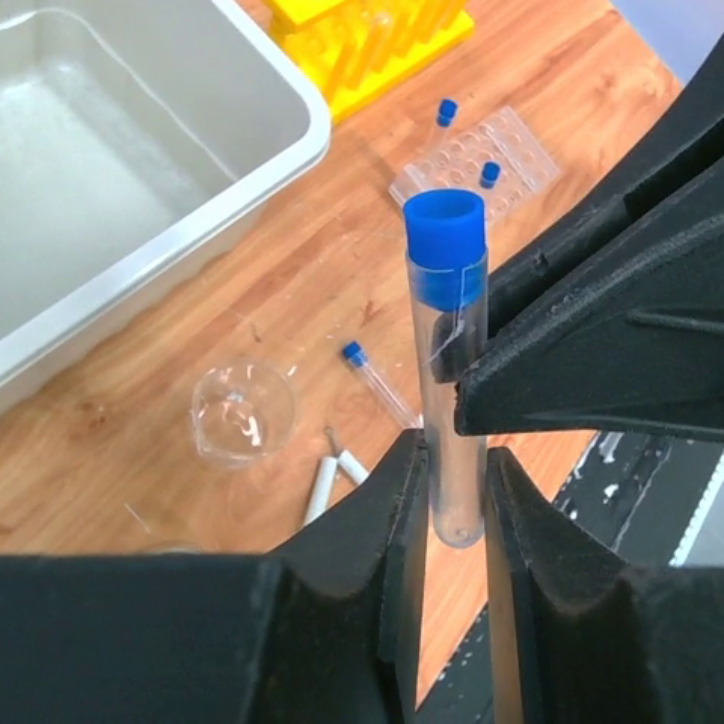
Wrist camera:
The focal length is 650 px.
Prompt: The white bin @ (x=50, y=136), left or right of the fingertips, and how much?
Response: Probably 26.8 cm to the left.

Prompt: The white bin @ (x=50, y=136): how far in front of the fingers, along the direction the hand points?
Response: Around 29.5 cm forward.

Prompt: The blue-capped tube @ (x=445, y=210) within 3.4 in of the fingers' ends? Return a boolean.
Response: true

